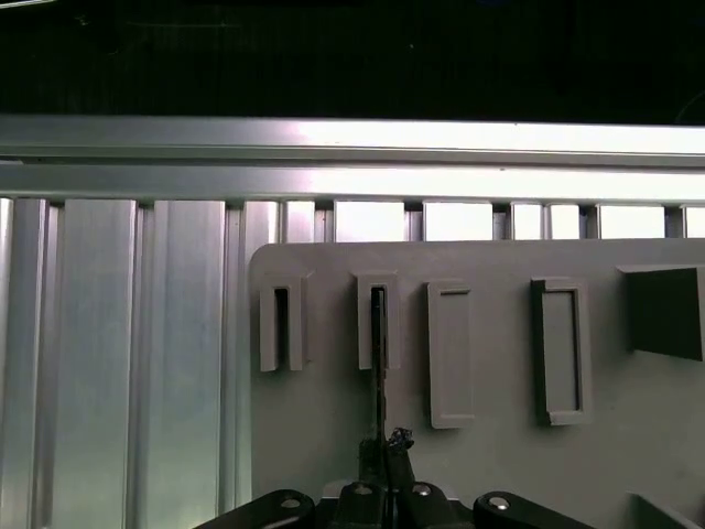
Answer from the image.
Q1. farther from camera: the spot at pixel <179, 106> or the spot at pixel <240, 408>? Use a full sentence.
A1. Of the spot at pixel <179, 106> and the spot at pixel <240, 408>, the camera is farther from the spot at pixel <179, 106>.

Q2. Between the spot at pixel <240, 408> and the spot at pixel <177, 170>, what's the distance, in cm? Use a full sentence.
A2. A string stretched from the spot at pixel <240, 408> to the spot at pixel <177, 170> would measure 10.6 centimetres.

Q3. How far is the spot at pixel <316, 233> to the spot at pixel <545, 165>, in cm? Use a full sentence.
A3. Between the spot at pixel <316, 233> and the spot at pixel <545, 165>, the distance is 10.7 centimetres.

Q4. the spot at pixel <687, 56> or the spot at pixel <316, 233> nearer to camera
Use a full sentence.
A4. Depth-wise, of the spot at pixel <687, 56> and the spot at pixel <316, 233>, the nearer is the spot at pixel <316, 233>.

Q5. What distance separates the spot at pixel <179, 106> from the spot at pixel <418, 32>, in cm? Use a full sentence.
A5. distance from the spot at pixel <179, 106> to the spot at pixel <418, 32> is roughly 56.1 centimetres

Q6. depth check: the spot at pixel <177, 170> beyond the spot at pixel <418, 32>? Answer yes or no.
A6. No

